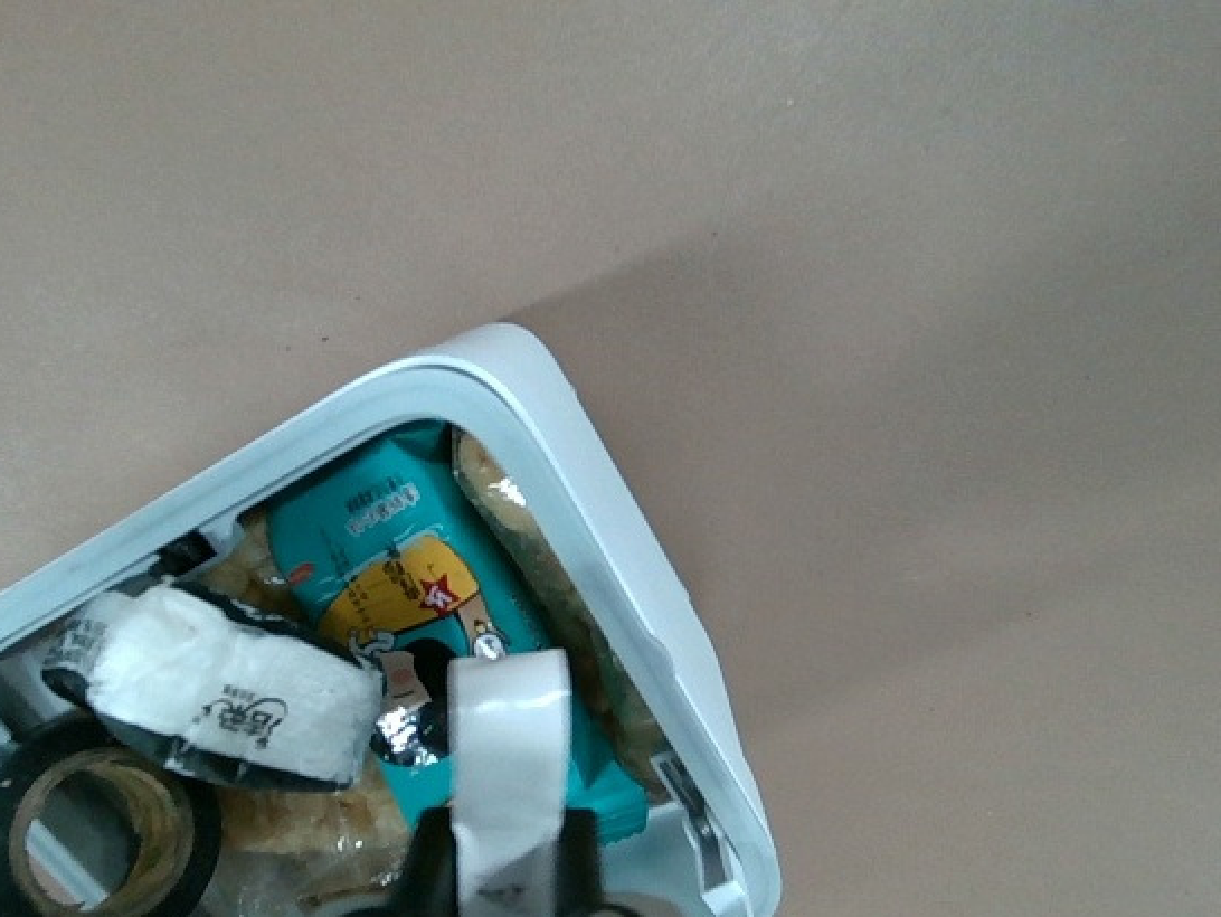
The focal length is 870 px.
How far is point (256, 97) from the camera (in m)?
0.253
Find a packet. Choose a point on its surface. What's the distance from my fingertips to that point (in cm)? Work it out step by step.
Where the fingertips would meet: at (507, 855), depth ≈ 16.4 cm
Packet: at (211, 689), depth ≈ 17.0 cm
Forward = object depth - fingertip depth = 17.0 - 16.4 = 0.6 cm
Right of the fingertips ≈ -5.9 cm
Down from the fingertips ≈ -3.0 cm
Straight-line distance = √(forward² + right² + down²) = √(0.6² + (-5.9)² + (-3.0)²) = 6.6 cm
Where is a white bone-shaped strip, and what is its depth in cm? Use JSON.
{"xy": [508, 761], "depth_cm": 14.2}
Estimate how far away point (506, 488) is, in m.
0.195
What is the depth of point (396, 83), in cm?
24.9
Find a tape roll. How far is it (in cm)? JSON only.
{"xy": [68, 851], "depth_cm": 19.7}
